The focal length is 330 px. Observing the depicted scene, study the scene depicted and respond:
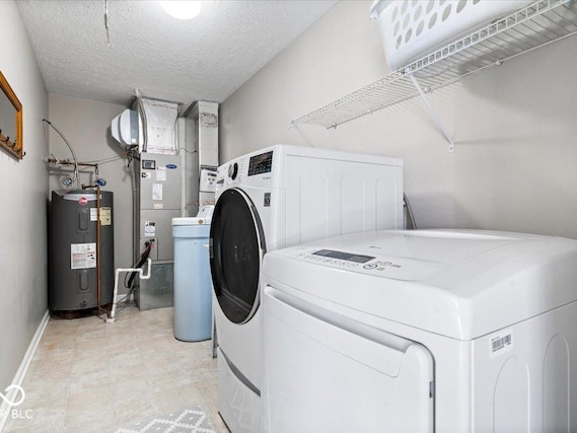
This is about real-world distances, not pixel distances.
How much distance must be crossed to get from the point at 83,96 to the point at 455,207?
415 centimetres

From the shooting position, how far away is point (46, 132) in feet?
11.2

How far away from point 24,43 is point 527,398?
3372 mm

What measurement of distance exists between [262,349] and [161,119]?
11.4 feet

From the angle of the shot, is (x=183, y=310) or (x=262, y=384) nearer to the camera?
(x=262, y=384)

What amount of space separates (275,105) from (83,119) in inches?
101

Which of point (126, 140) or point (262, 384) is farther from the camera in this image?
point (126, 140)

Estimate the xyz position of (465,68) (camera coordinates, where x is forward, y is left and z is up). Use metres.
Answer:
(1.33, -0.70, 0.59)

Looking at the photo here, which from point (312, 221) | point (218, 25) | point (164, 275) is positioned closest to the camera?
point (312, 221)

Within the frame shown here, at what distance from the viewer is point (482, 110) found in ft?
4.48

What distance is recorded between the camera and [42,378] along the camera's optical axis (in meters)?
2.04

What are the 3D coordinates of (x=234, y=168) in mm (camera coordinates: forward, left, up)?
(1471, 244, 215)

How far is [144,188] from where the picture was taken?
3.70 metres

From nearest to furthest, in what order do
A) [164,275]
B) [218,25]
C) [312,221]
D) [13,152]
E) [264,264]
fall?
[264,264] → [312,221] → [13,152] → [218,25] → [164,275]

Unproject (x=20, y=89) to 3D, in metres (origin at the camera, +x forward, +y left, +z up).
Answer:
(2.23, 1.88, 0.89)

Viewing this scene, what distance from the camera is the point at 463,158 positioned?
1440 millimetres

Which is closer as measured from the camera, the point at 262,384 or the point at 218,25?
the point at 262,384

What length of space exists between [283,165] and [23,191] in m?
2.16

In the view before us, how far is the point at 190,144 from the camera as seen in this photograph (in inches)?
165

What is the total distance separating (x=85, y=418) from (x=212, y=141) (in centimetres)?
301

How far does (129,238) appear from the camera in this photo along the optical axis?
4.10 meters

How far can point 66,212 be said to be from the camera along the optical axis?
10.5 ft

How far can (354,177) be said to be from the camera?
4.50 ft
